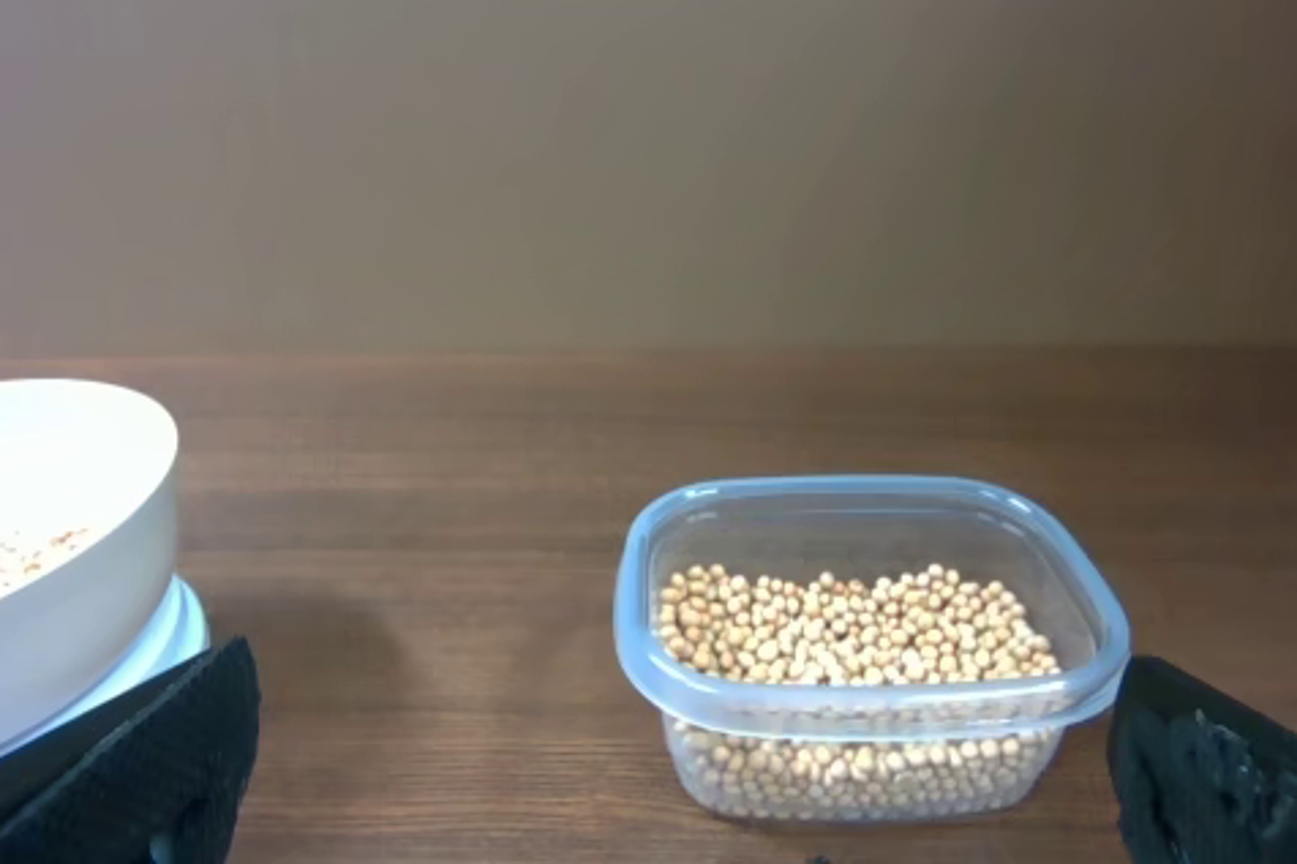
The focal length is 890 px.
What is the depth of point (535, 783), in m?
0.305
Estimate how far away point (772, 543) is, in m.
0.346
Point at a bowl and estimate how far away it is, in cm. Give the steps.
Location: (824, 753)
Edges: (619, 650), (1126, 650)
Span in the image = 1126 - 619 = 507 px
True span ≈ 15.1 cm
Distance from the camera = focal length * true span / span in the image = 890 * 15.1 / 507 = 26.5 cm
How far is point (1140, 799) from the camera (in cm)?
8.8
